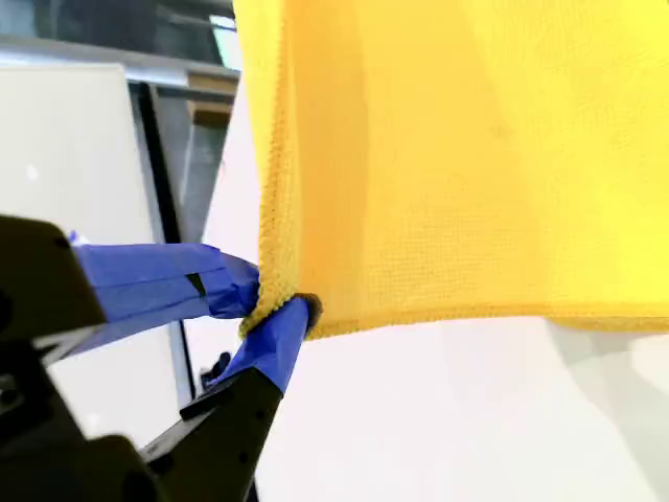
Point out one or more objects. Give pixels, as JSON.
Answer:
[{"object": "towel", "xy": [469, 156]}]

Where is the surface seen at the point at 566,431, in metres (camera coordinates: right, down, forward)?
(0.097, 0.077, 0.202)

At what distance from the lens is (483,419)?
237mm

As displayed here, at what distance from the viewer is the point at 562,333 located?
20.3 centimetres

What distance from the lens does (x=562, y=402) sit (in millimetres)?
204

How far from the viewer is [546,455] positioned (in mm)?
209

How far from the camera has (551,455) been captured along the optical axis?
20.7 cm

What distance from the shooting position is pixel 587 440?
194mm

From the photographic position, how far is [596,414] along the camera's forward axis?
19.2 centimetres

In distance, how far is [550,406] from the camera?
8.21 inches

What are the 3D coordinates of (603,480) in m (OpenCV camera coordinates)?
(0.105, 0.091, 0.188)
